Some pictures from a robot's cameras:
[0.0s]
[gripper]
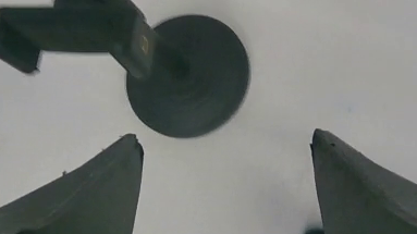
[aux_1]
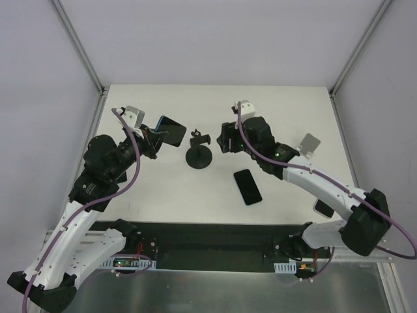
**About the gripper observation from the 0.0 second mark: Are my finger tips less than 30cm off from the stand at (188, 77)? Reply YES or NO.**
YES

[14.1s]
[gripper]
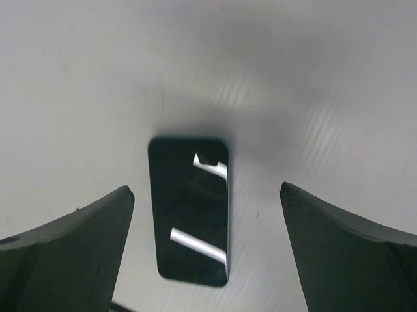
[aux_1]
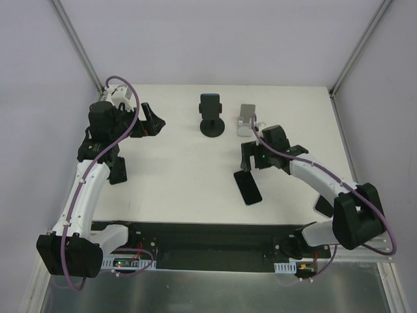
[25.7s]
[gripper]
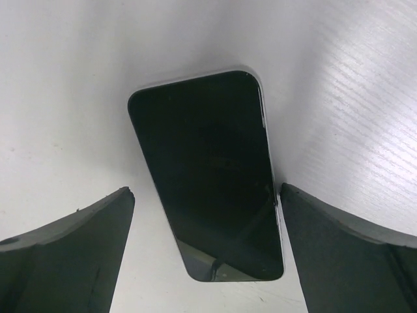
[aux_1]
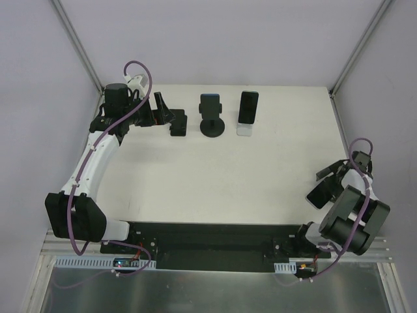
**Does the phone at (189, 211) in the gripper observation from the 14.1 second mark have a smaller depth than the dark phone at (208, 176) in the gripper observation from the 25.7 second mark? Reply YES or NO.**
NO

